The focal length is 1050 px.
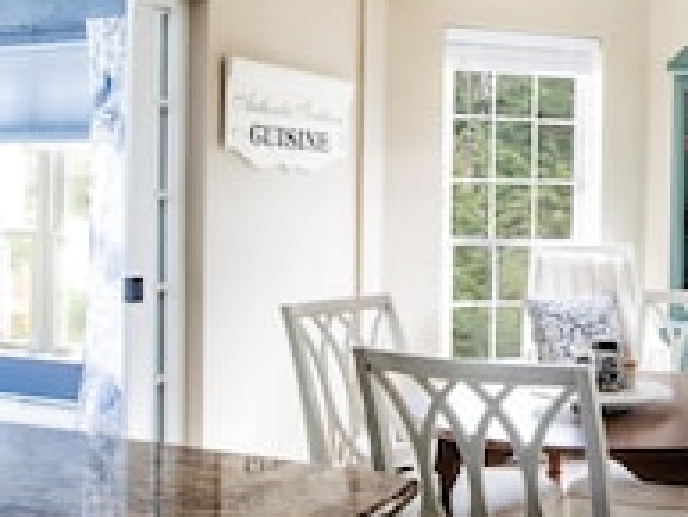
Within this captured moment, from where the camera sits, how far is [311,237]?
4.62 meters

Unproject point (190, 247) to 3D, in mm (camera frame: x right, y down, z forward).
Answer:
(-527, -43, 4194)

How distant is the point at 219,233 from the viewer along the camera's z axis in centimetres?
422

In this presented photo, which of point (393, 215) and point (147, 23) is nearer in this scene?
point (147, 23)

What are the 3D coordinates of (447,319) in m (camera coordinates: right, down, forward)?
(0.50, 0.29, 5.05)

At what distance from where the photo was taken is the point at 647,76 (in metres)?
5.17

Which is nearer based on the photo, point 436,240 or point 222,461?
point 222,461

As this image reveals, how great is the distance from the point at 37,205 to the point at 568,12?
10.6 ft

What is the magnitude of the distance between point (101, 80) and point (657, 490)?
147 inches

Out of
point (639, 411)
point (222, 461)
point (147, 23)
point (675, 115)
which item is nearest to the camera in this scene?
point (222, 461)

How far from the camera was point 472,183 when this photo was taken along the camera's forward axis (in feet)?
16.6

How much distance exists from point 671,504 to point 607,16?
307 centimetres

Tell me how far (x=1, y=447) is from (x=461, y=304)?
3718mm

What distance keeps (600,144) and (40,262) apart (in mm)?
3245

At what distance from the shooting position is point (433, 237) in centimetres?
499

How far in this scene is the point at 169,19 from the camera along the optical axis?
4.16 meters

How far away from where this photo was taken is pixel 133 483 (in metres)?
1.27

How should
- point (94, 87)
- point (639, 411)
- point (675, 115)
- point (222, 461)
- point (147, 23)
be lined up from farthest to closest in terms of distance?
point (94, 87) → point (675, 115) → point (147, 23) → point (639, 411) → point (222, 461)

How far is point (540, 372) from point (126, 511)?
0.90m

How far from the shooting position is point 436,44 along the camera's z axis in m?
4.98

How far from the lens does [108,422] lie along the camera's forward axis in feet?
15.3

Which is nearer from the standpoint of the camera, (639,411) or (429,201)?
(639,411)

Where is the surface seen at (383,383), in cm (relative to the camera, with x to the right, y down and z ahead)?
(9, 25, 215)
